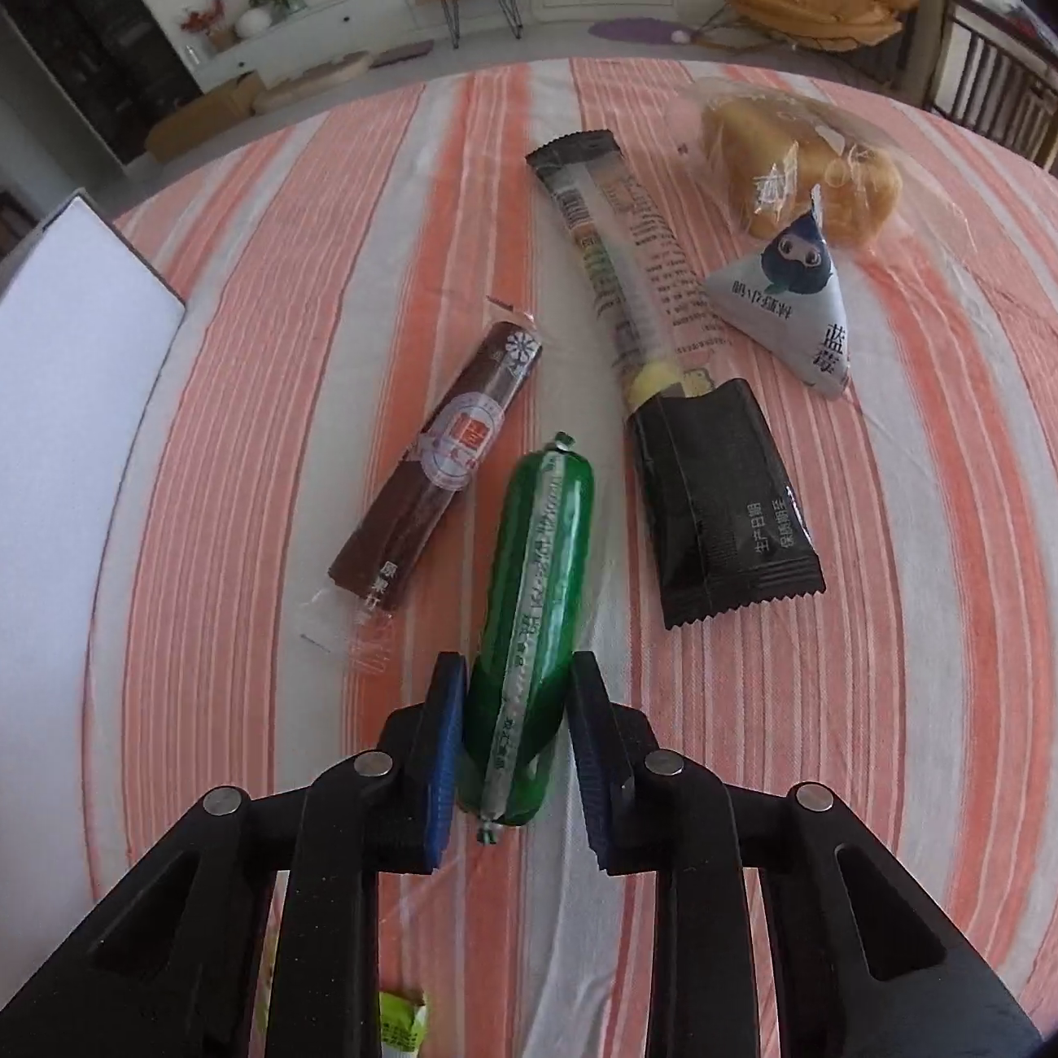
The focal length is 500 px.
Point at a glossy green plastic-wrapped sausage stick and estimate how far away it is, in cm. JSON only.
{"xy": [536, 578], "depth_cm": 11.5}
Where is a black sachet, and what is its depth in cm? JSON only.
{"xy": [730, 541], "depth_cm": 11.5}
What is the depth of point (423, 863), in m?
0.065
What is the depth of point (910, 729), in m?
0.104
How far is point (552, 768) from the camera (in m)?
0.112
